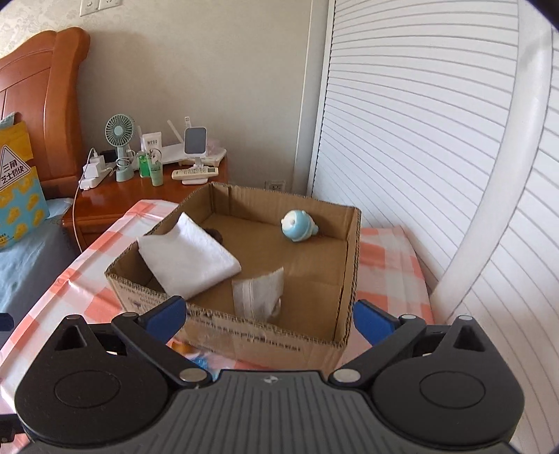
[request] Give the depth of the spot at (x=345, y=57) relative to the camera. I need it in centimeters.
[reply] In this image, the depth of the spot at (x=345, y=57) is roughly 61.1 cm.
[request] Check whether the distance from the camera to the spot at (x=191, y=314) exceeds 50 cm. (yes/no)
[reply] No.
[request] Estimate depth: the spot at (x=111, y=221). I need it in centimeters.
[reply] In this image, the depth of the spot at (x=111, y=221) is roughly 57.0 cm.
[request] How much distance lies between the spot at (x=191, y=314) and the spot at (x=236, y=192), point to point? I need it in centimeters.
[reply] The distance separating the spot at (x=191, y=314) and the spot at (x=236, y=192) is roughly 25.4 cm.
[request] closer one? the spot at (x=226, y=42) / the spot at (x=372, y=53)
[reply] The nearer to the camera, of the spot at (x=226, y=42) and the spot at (x=372, y=53), is the spot at (x=372, y=53).
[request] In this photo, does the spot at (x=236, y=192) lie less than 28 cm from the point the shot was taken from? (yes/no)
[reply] No.
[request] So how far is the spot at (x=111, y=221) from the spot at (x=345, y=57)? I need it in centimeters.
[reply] The spot at (x=345, y=57) lies at a distance from the spot at (x=111, y=221) of about 79.6 cm.
